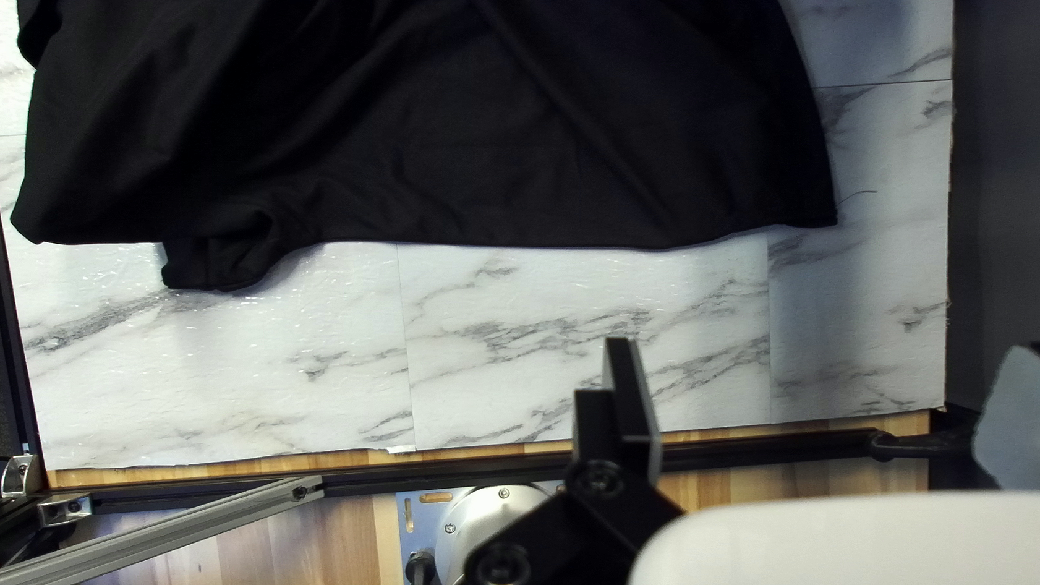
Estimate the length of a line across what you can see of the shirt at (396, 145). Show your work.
Real size ≈ 60.9 cm
Edges: (26, 145), (825, 145)
Size in the image = 825 − 26 = 799 px
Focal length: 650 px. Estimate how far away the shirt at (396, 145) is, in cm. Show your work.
Depth = focal length × real size / size in the image = 650 × 60.9 / 799 = 49.5 cm
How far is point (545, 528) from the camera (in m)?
0.10
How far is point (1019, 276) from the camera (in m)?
0.53
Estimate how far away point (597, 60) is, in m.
0.52
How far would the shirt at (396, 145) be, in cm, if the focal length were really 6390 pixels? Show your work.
Depth = focal length × real size / size in the image = 6390 × 60.9 / 799 = 487.0 cm
